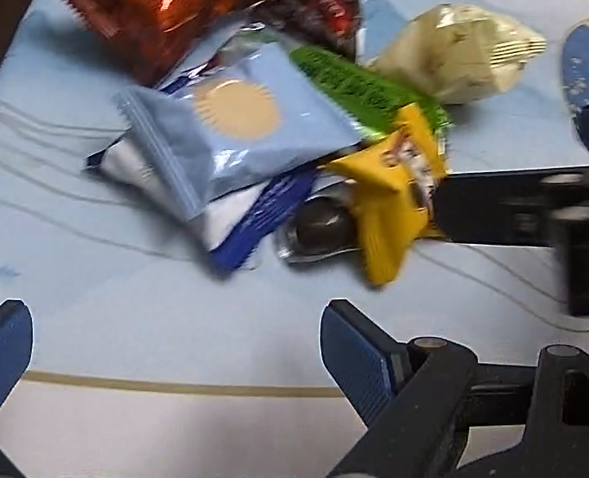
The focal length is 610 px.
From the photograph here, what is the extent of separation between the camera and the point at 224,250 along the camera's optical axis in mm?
225

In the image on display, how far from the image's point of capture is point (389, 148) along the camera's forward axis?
0.23 meters

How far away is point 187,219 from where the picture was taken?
0.21 meters

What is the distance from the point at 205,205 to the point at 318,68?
98 millimetres

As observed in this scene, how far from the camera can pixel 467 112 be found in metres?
0.31

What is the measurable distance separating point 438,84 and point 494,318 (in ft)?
0.36

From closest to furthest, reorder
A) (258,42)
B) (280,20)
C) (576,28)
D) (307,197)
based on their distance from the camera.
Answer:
1. (307,197)
2. (258,42)
3. (280,20)
4. (576,28)

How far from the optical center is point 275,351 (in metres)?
0.22

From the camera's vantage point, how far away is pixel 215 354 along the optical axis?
0.21 metres

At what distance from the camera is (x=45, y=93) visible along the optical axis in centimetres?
26.1

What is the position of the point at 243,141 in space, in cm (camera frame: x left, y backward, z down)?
(1.8, -22.1, -3.6)

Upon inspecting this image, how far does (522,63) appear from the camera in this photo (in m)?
0.28

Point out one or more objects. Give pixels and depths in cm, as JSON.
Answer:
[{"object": "light blue packet", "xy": [242, 132], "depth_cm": 22.3}, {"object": "yellow packet", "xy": [389, 193], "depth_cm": 22.4}, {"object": "pale yellow bag", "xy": [462, 55], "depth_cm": 26.1}, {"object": "orange-brown bag", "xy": [152, 6], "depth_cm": 24.9}, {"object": "light blue mat", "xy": [55, 226], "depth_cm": 22.6}]

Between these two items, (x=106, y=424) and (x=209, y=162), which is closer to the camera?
(x=106, y=424)

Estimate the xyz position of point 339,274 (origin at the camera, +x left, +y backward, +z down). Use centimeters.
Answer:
(-1.8, -24.1, 1.4)

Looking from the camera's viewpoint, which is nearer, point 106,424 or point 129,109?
point 106,424

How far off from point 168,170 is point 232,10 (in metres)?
0.12

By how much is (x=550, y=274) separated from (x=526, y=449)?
0.21 metres
